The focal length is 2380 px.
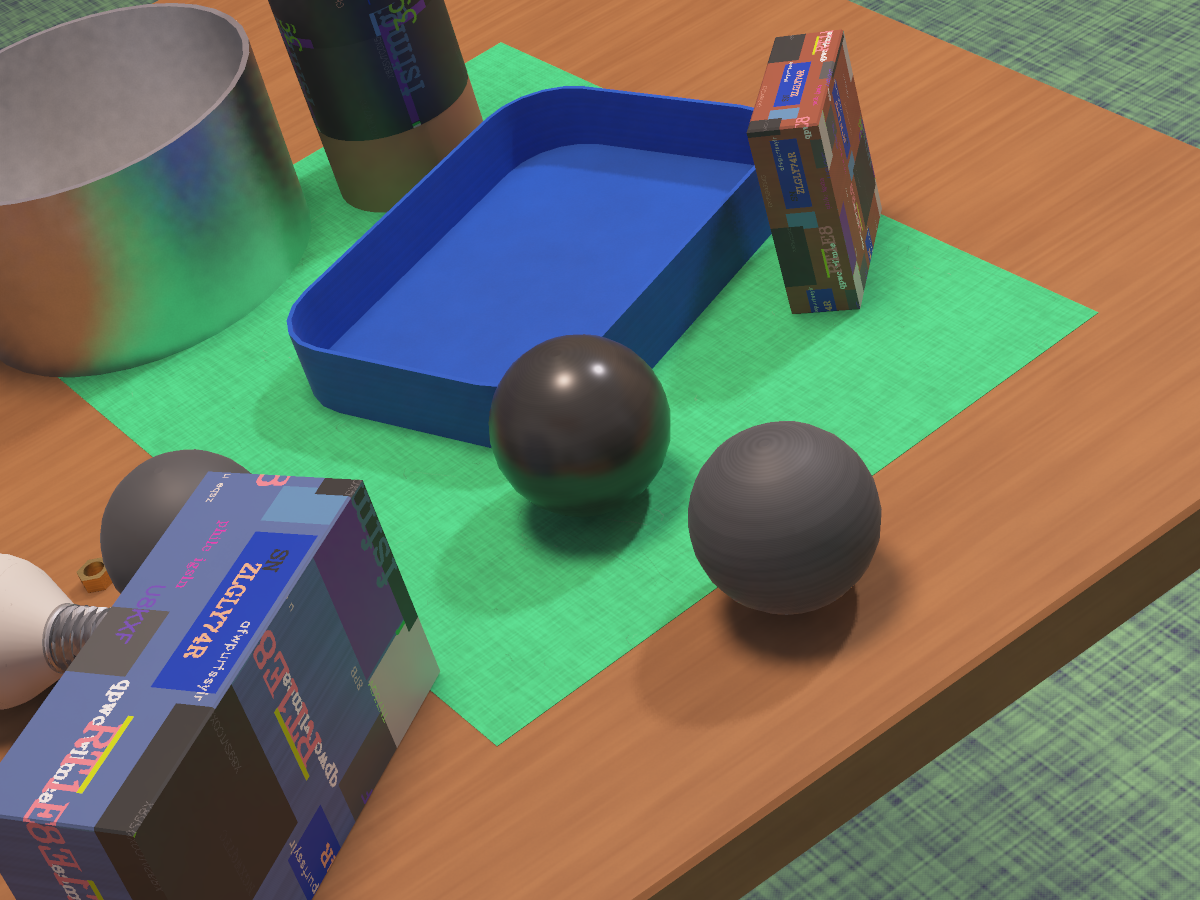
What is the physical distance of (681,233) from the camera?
1037 millimetres

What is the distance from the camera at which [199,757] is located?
2.371 feet

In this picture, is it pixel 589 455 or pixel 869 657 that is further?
pixel 589 455

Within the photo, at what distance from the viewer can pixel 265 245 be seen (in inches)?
42.52

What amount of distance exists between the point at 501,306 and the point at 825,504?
275 millimetres

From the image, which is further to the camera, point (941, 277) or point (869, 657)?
point (941, 277)

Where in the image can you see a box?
(815, 172)

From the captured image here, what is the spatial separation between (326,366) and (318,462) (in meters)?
0.040

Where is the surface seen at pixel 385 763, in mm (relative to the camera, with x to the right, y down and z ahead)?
(-74, 108, 824)

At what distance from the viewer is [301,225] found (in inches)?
43.72

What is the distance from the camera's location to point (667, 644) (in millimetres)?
838

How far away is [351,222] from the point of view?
1122mm

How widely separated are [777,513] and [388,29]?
1.238 feet

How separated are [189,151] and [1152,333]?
1.363 ft

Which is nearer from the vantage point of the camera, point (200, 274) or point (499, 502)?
point (499, 502)

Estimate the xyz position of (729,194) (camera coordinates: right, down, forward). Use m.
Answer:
(0.054, -0.107, 0.994)

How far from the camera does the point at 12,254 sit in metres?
1.034

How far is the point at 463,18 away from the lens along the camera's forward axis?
125.9 centimetres
